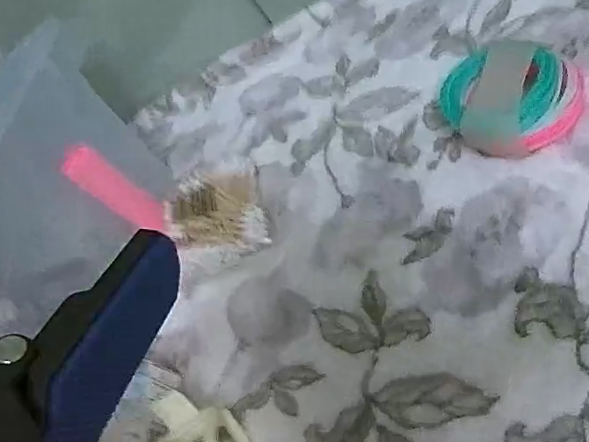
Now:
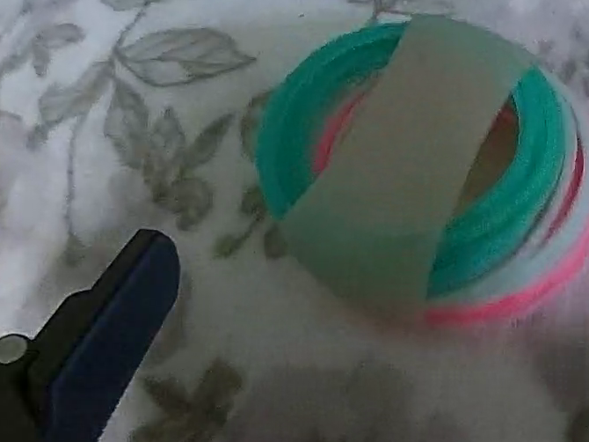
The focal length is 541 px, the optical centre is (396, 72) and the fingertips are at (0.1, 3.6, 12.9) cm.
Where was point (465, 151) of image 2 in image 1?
[520, 79]
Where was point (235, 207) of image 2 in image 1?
[431, 150]
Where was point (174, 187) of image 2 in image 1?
[397, 154]
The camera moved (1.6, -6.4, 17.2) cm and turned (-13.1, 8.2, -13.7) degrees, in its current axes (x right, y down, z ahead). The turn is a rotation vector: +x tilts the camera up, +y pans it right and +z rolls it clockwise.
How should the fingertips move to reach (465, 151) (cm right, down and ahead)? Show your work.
In image 1: (520, 79)
Lens distortion: small
Without the rotation = (520, 79) rotated by (13.1, -8.2, 13.7) degrees = (452, -24)
Shift in y = -24 - 151 = -175 px
Pixels from centre = -24 - 72 = -96 px
Depth = (focal length * move down - pixels from centre * move ahead) / shift = (541 * (-6.4) - (-96) * 17.2) / (-175) = (-3462.4 - (-1651.2)) / (-175) = -1811.2 / (-175) = 10.3 cm
Right of the camera = (x - centre x) * depth / focal length = (465 - 396) * 10.3 / 541 = 1.3 cm
Down from the camera = (y - centre y) * depth / focal length = (151 - 72) * 10.3 / 541 = 1.5 cm
Offset = (right, down, depth) - fingertips = (1.3, 1.5, 10.3) - (0.1, 3.6, 12.9) = (1.2, -2.1, -2.6) cm
Between the fingers? no
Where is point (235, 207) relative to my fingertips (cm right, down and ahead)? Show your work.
In image 1: (431, 150)
Lens distortion: small
Without the rotation = (431, 150) rotated by (13.1, -8.2, 13.7) degrees = (349, 23)
Shift in y = 23 - 207 = -184 px
Pixels from centre = 23 - 72 = -49 px
Depth = (focal length * move down - pixels from centre * move ahead) / shift = (541 * (-6.4) - (-49) * 17.2) / (-184) = (-3462.4 - (-842.8)) / (-184) = -2619.6 / (-184) = 14.2 cm
Right of the camera: about -4.5 cm
Down from the camera: about 3.7 cm
Offset = (right, down, depth) - fingertips = (-4.5, 3.7, 14.2) - (0.1, 3.6, 12.9) = (-4.6, 0.1, 1.3) cm
Between the fingers? maybe
